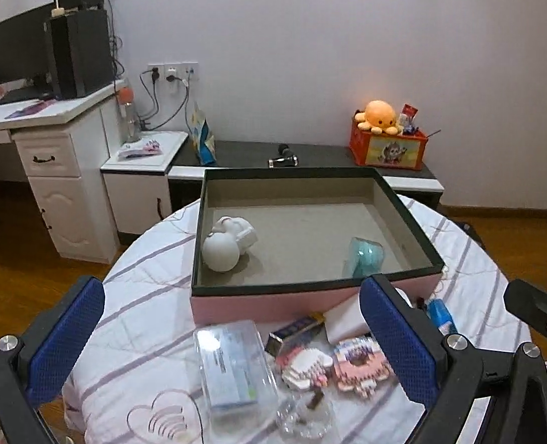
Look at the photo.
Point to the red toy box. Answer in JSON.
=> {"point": [387, 151]}
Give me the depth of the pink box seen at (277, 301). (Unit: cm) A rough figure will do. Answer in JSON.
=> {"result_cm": 30}
